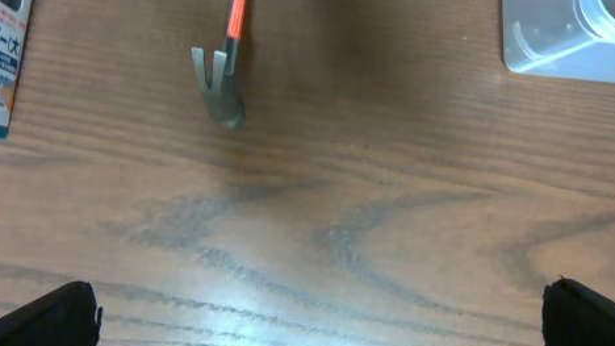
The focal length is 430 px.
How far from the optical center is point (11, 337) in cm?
6.9

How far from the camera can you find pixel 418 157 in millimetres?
259

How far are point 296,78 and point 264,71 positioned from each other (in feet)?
0.064

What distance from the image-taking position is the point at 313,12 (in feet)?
0.858

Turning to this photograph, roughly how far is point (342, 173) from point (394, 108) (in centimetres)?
5.2

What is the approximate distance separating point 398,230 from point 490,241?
0.191 ft

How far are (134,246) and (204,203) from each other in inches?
1.80

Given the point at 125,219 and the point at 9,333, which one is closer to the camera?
the point at 9,333

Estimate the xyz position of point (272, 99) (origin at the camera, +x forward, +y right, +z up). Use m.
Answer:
(0.258, -0.021, 0.045)

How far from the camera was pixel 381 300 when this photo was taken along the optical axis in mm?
254

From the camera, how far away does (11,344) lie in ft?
0.223

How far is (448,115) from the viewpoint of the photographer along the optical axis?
261 mm

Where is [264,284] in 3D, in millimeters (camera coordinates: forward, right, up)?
(252, -24, -64)

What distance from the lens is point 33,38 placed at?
0.255 metres

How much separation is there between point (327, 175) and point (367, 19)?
10.2 cm

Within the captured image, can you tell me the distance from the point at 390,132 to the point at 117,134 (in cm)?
16.2

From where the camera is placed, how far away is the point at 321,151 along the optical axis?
10.13 inches

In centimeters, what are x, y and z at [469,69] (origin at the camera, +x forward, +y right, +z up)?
(26.3, 10.3, 6.6)

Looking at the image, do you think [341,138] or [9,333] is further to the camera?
[341,138]

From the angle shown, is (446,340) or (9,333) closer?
(9,333)

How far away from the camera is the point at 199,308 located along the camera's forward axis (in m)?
0.251
